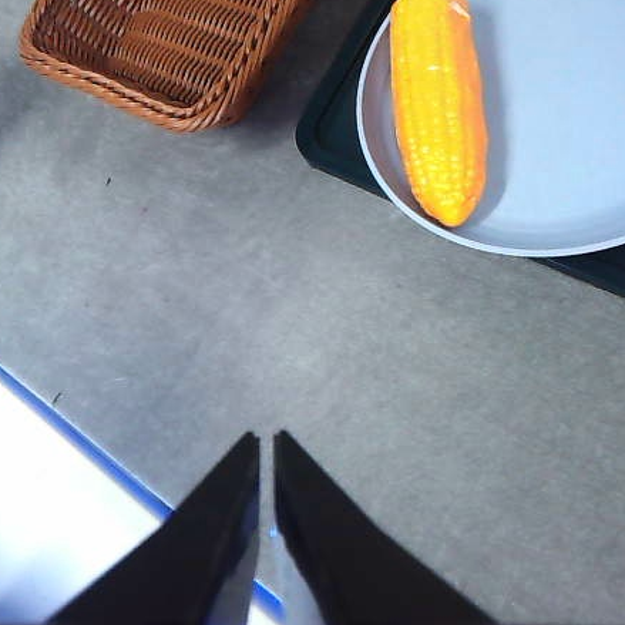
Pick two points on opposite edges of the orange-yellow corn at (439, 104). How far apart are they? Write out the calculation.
Physical size ≈ 4.7 cm
Edges: (391, 109), (483, 100)
Size in pixels = √((483 - 391)² + (109 - 100)²) = 92 px
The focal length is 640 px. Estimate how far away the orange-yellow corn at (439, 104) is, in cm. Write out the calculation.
Depth = focal length · physical size / size in pixels = 640 · 4.7 / 92 = 32.7 cm
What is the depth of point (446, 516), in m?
0.31
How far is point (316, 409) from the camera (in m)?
0.35
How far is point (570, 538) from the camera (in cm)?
29.0
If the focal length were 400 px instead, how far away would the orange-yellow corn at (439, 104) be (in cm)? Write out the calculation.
Depth = focal length · physical size / size in pixels = 400 · 4.7 / 92 = 20.4 cm
